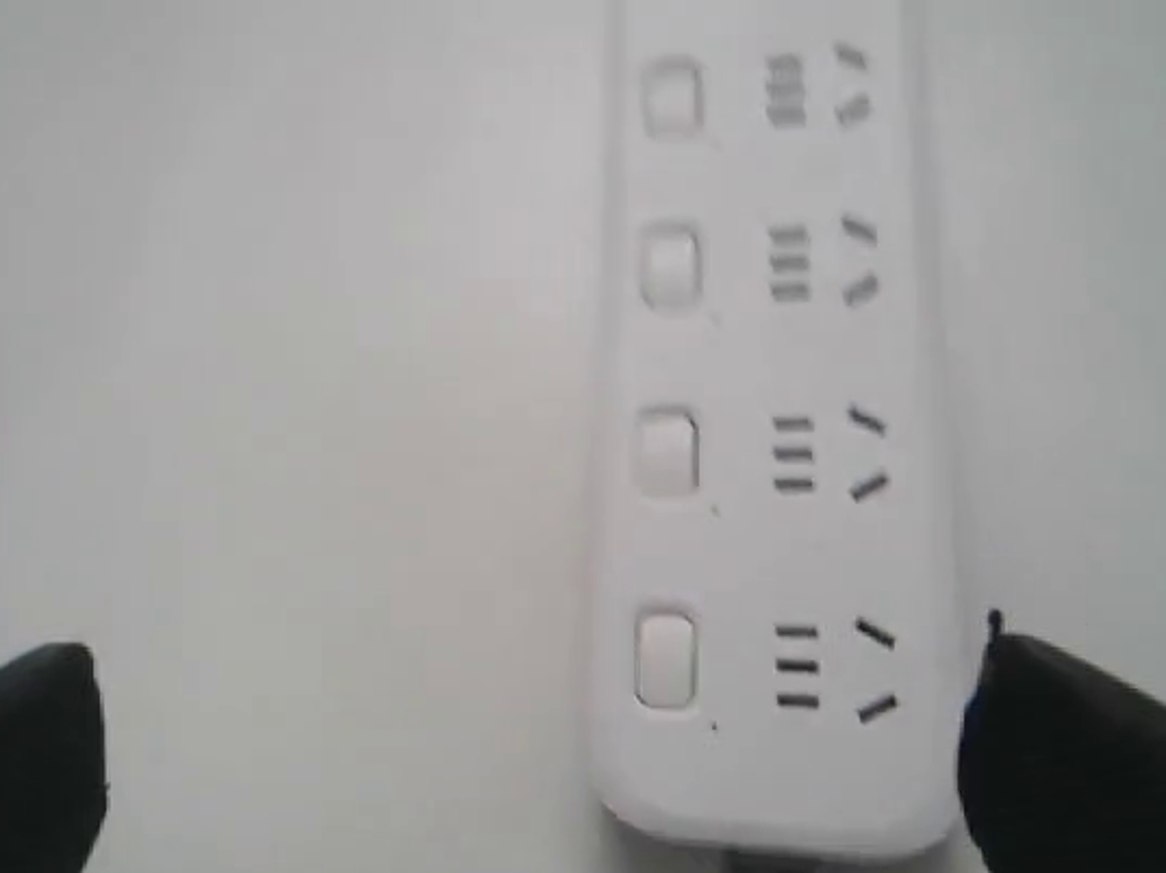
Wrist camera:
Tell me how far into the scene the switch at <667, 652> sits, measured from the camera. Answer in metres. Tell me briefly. The range from the camera to the switch at <667, 652> is 0.205m.
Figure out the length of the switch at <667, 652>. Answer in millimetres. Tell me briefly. The overall length of the switch at <667, 652> works out to 18mm.
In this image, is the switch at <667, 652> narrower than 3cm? yep
